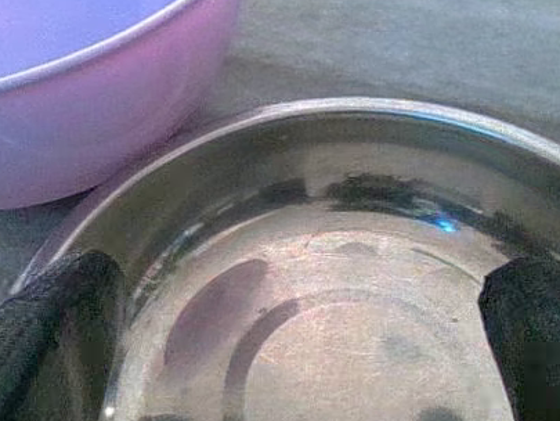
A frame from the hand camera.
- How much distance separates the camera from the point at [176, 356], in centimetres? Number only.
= 12.2
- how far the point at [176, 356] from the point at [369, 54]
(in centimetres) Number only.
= 13.4
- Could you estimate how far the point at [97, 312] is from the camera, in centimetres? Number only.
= 8.3
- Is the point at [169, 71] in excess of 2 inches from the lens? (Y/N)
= Y
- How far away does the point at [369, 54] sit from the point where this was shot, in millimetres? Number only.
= 207
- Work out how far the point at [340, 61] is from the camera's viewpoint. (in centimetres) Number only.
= 20.5
